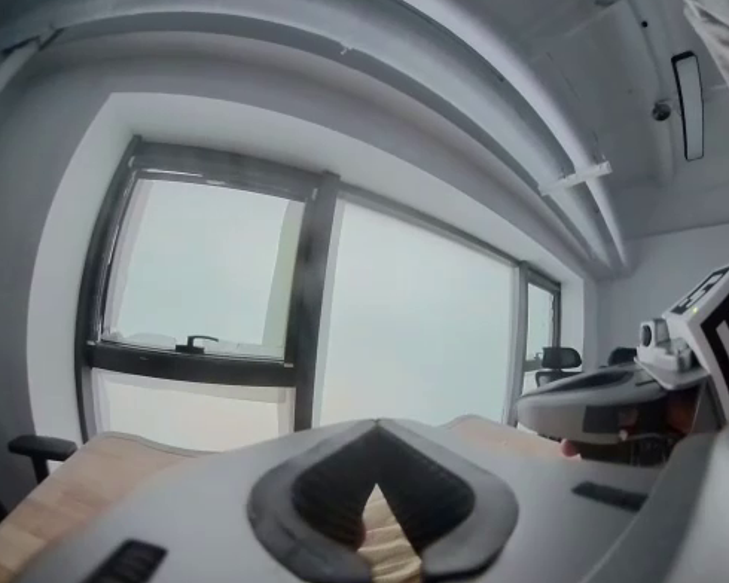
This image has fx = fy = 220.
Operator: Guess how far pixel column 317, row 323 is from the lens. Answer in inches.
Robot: 34.5 inches.
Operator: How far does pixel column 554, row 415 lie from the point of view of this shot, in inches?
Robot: 4.1 inches.
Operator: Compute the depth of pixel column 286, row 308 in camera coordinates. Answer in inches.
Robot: 36.7 inches.
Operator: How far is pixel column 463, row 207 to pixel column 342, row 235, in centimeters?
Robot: 65.5 centimeters.
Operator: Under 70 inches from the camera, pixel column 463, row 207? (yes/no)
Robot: Yes.
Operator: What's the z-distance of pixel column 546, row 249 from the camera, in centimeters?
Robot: 137.8 centimeters.
